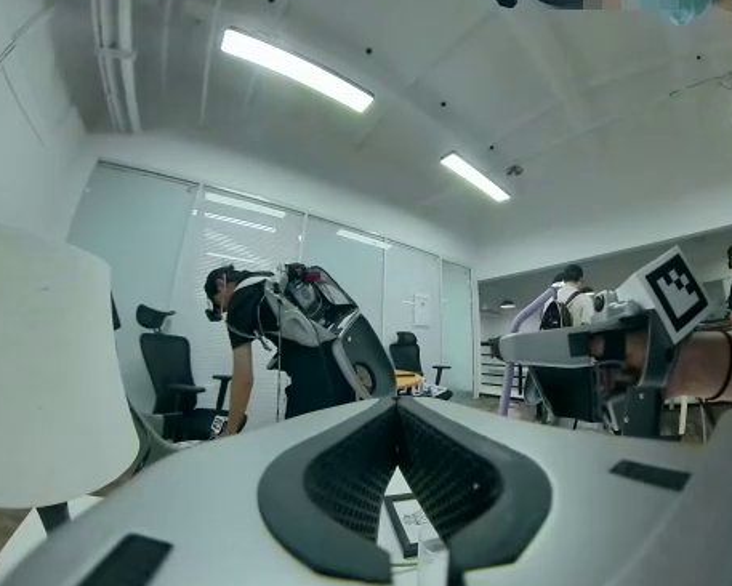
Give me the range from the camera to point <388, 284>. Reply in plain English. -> Relative to the camera, point <388, 284> sits at a depth of 2.965 metres.
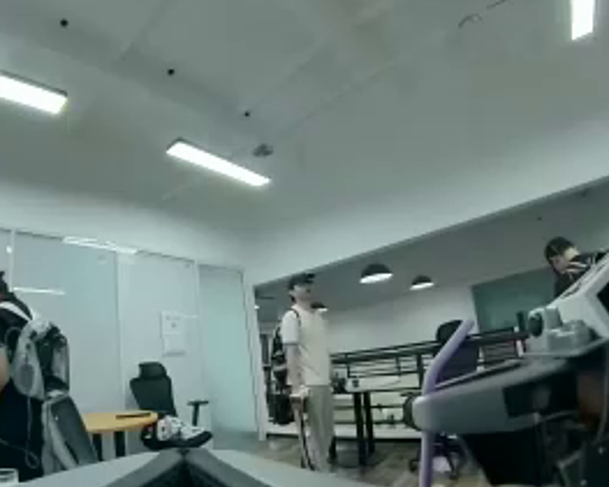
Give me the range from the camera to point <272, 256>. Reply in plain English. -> Relative to the camera, point <272, 256> sits at a depth of 4.872 metres.
